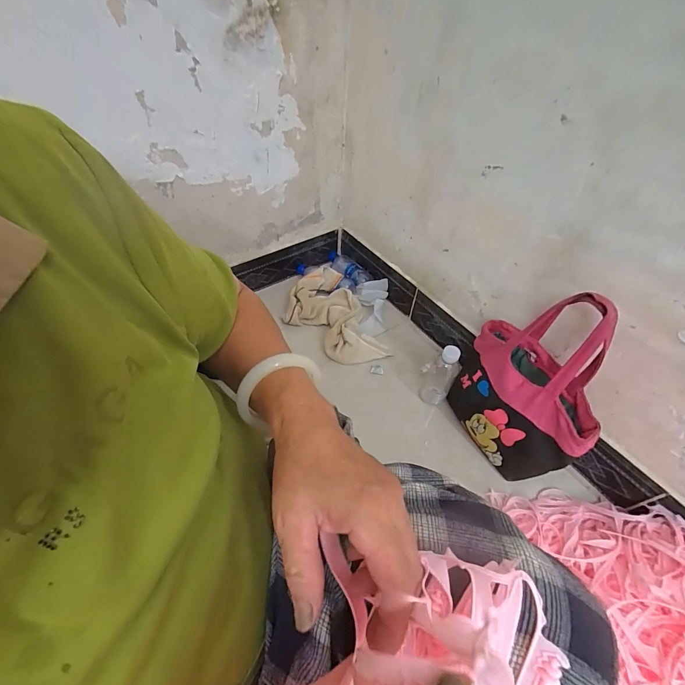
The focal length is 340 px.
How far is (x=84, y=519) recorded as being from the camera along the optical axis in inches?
5.80

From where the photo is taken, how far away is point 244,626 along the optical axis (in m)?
0.220

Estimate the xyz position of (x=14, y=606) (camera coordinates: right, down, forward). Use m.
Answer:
(-0.132, 0.106, 0.129)

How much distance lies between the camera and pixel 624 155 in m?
0.442

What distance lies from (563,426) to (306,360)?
0.483 metres

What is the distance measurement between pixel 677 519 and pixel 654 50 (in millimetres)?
666

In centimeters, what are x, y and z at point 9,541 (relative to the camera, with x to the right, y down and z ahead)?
(-13.0, 7.8, 12.6)

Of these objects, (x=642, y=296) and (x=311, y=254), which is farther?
(x=311, y=254)

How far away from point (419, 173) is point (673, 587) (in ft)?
2.710

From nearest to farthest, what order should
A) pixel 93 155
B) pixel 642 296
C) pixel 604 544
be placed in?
pixel 93 155
pixel 642 296
pixel 604 544

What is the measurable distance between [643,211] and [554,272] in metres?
0.146

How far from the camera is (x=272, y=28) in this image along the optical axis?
2.009 feet

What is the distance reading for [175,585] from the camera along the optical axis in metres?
0.186

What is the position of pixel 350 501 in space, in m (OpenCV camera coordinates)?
(0.004, 0.089, 0.187)

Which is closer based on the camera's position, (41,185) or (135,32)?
(41,185)

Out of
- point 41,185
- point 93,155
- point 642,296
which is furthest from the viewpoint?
point 642,296

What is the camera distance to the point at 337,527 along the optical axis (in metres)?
0.189

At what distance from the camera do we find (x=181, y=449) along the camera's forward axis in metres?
0.187

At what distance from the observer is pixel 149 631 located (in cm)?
17.2

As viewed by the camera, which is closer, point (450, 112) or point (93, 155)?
point (93, 155)

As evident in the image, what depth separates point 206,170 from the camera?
71.0cm

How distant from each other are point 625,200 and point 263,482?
0.561 m

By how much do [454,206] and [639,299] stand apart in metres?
0.352
